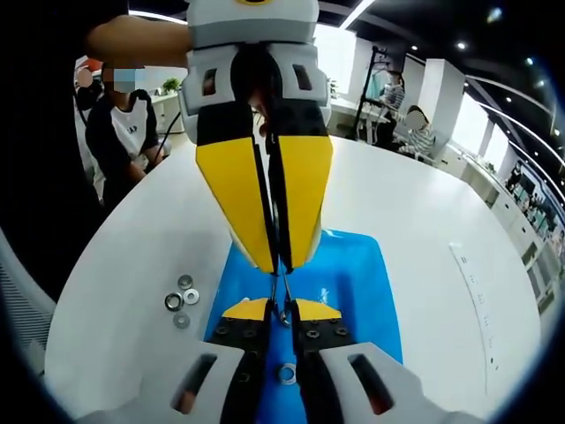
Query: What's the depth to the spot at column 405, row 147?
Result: 160.0 cm
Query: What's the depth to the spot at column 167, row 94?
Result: 236.8 cm
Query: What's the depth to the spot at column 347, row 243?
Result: 15.9 cm
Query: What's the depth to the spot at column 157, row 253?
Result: 17.2 cm
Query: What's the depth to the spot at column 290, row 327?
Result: 13.5 cm
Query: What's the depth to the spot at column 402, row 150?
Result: 162.6 cm
